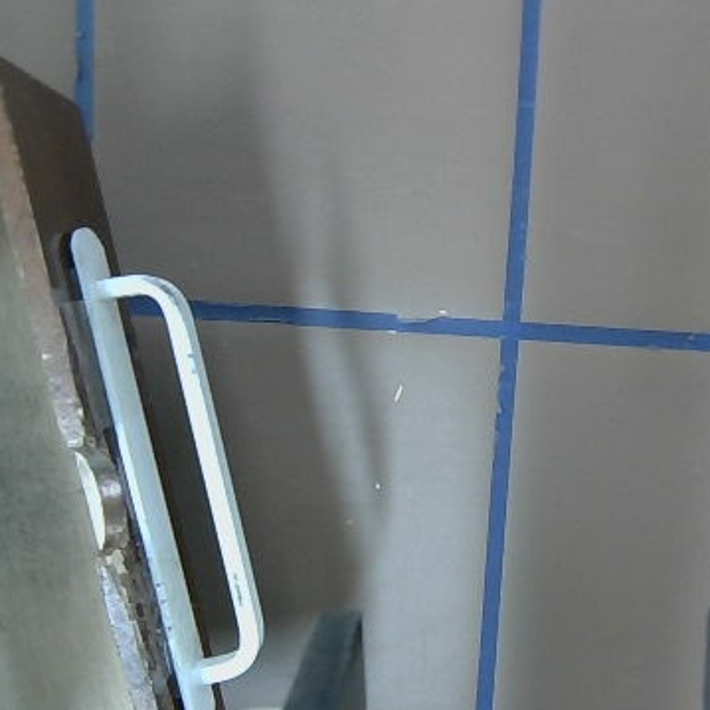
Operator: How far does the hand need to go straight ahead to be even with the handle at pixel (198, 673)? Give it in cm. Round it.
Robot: 19
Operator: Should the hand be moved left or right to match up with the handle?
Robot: left
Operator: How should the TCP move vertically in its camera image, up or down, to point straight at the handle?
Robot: down
